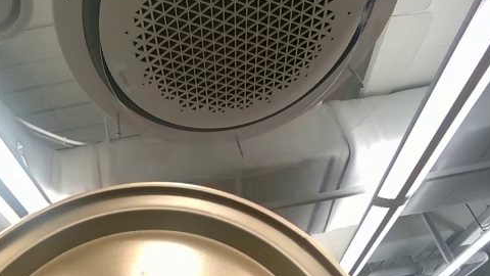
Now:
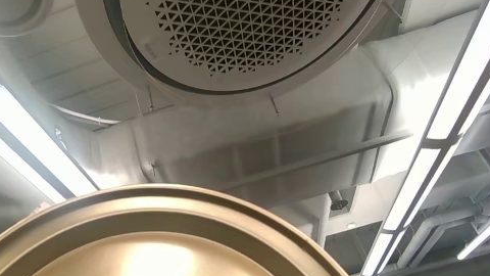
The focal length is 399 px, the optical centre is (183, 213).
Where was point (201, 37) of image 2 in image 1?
[175, 72]
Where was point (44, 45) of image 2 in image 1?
[17, 58]
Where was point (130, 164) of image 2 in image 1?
[90, 187]
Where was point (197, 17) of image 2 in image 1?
[173, 53]
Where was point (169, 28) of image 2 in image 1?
[145, 59]
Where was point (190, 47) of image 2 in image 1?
[163, 81]
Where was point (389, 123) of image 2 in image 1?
[345, 178]
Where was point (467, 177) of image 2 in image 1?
[410, 237]
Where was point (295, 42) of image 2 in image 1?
[265, 90]
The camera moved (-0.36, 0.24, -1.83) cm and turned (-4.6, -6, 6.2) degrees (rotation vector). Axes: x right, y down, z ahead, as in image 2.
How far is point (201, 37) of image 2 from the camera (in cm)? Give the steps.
Match in image 1: (175, 72)
Lens distortion: small
With the camera's turn undone = (175, 72) rotated by (4.6, 6, -6.2) degrees = (200, 34)
Shift in y = 34 − 37 = -3 px, too small to triangulate
Depth ≈ 127.5 cm
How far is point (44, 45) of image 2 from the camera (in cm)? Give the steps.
Match in image 1: (17, 58)
Lens distortion: small
With the camera's turn undone = (17, 58) rotated by (4.6, 6, -6.2) degrees = (42, 44)
Shift in x = 42 − 44 = -2 px, too small to triangulate
Depth ≈ 221.6 cm
